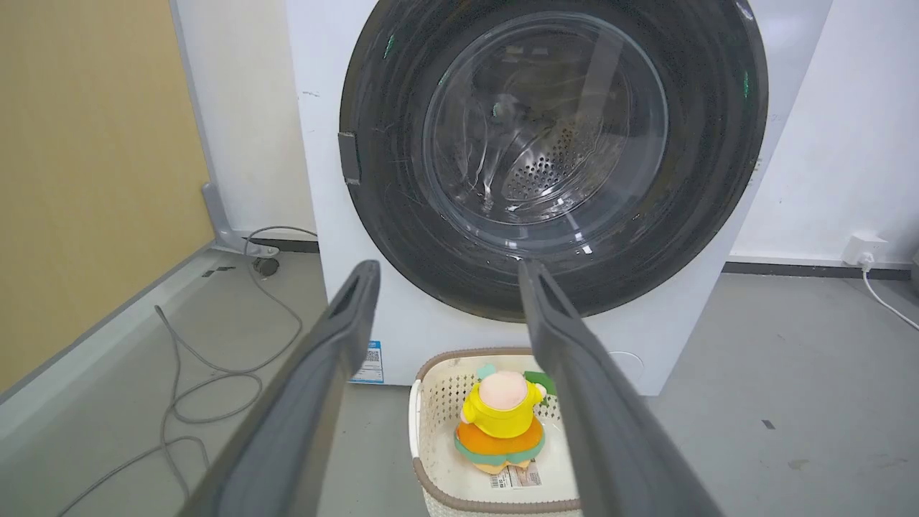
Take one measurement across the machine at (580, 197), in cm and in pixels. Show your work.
Actual size ≈ 58.8 cm
Edges: (312, 197), (752, 197)
Size in the image = 752 - 312 = 440 px
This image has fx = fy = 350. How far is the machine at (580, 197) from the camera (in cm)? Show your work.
Depth = focal length × actual size / size in the image = 350 × 58.8 / 440 = 46.8 cm
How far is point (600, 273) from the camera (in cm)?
49.4
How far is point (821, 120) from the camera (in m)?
0.876
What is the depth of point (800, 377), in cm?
73.8
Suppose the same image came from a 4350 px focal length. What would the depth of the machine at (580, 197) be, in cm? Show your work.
Depth = focal length × actual size / size in the image = 4350 × 58.8 / 440 = 581.3 cm
